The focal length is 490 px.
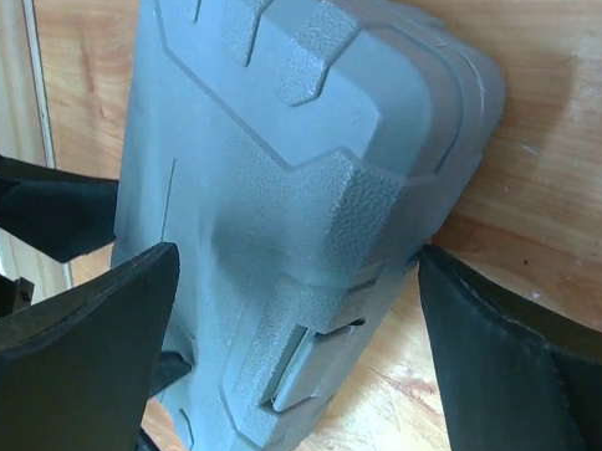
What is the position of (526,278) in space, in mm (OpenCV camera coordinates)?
(63, 15, 133)

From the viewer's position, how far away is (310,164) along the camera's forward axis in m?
0.111

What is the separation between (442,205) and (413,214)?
0.014 m

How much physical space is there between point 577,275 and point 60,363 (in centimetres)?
11.8

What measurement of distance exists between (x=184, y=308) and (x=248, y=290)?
1.86 inches

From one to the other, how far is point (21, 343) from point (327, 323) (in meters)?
0.071

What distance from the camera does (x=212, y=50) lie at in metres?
0.129

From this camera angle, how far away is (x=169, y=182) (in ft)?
0.554

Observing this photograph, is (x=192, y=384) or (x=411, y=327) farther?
(x=192, y=384)

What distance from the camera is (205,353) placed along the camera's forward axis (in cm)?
17.7

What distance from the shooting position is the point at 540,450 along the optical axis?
0.235 ft

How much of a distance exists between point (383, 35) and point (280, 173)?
42 mm

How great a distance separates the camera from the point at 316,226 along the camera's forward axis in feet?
0.376

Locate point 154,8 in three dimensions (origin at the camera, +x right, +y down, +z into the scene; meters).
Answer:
(-0.046, -0.068, 0.147)

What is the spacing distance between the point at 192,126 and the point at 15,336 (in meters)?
0.084

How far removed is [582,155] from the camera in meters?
0.114

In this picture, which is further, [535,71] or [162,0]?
[162,0]

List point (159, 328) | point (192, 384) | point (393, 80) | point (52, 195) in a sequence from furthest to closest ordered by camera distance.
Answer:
point (52, 195)
point (192, 384)
point (159, 328)
point (393, 80)

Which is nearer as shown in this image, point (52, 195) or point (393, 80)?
point (393, 80)

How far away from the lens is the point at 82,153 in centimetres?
36.2

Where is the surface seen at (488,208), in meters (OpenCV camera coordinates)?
(0.053, -0.005, 0.135)

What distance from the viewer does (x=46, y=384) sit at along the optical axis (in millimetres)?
80

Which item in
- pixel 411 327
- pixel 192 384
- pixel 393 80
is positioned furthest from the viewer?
pixel 192 384
